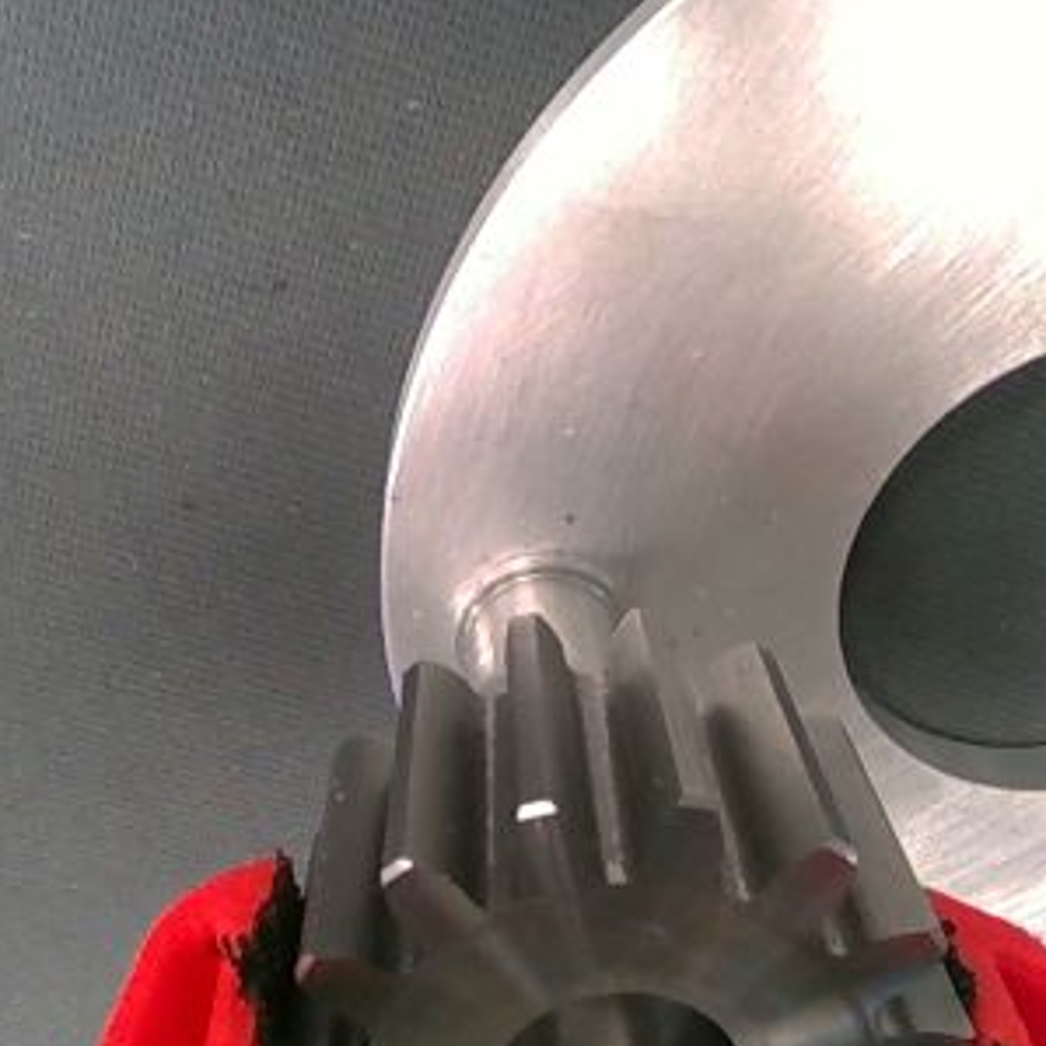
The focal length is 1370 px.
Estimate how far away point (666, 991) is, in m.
0.078
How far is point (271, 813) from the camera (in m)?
0.146
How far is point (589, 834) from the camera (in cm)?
7.8
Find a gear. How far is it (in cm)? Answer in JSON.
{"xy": [624, 946], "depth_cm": 7.7}
